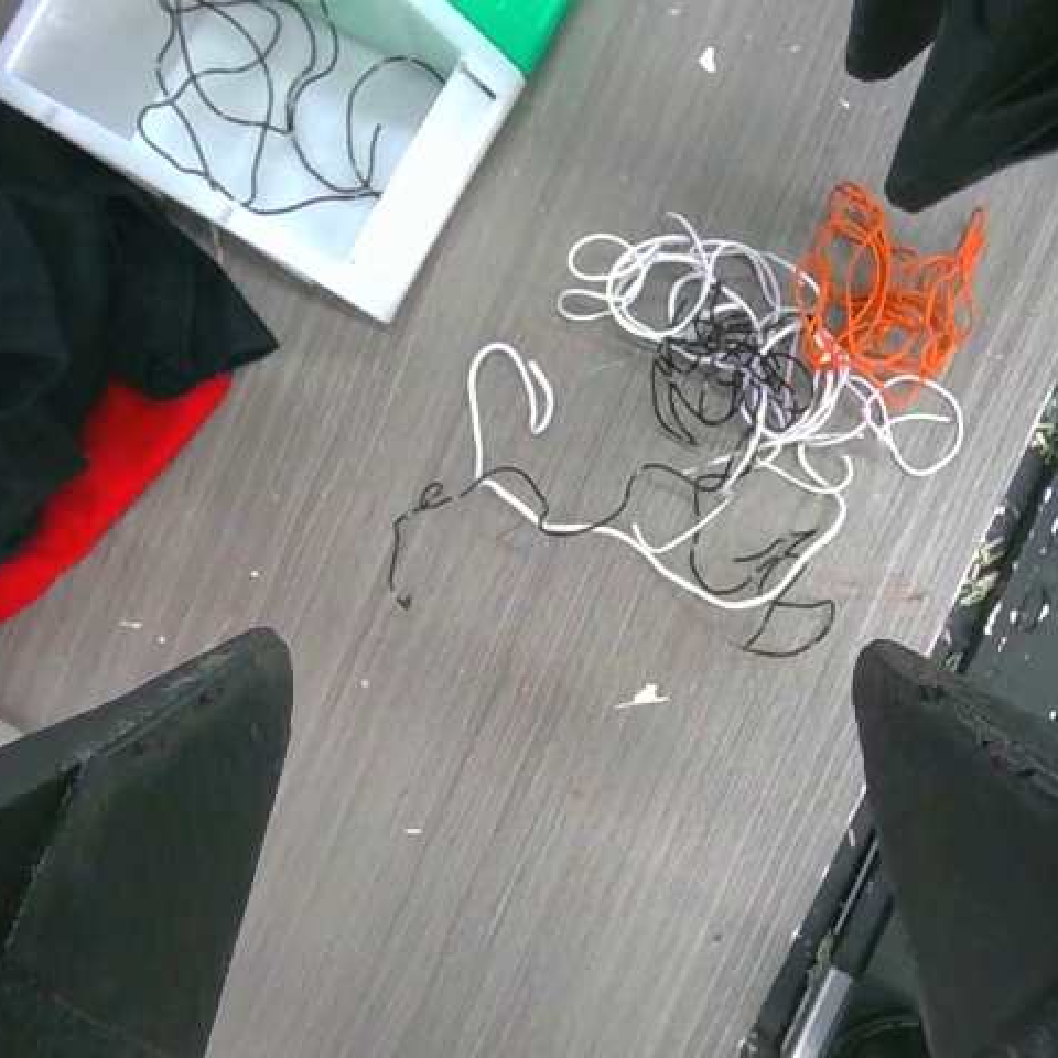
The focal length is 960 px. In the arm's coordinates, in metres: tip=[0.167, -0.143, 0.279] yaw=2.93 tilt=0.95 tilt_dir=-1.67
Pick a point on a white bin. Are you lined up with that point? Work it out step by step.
White bin: at (386, 115)
Spot straight below the gripper: (676, 618)
Error right in the image: about -0.128 m
Error up in the image: about 0.228 m
Image right, in the arm's axes = (cos(yaw), sin(yaw)) = (cos(2.93), sin(2.93)) = (-0.978, 0.210)
Image up, in the arm's axes = (-sin(yaw), cos(yaw)) = (-0.210, -0.978)
Move = error right * image right + error up * image up = -0.128 * (-0.978, 0.210) + 0.228 * (-0.210, -0.978) = (0.077, -0.250) m
Target = tip + move = (0.167, -0.143) + (0.077, -0.250) = (0.244, -0.393) m
Length of the move = sqrt(0.077^2 + (-0.250)^2) = 0.262 m
Lined up (within 0.02 m)? 0.262 >= 0.02, so no
